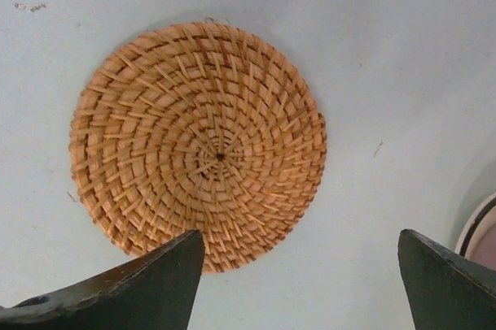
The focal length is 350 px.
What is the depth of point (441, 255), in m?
0.108
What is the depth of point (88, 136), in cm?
12.7
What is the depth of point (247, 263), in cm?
16.9
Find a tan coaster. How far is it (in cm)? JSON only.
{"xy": [198, 136], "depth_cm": 14.2}
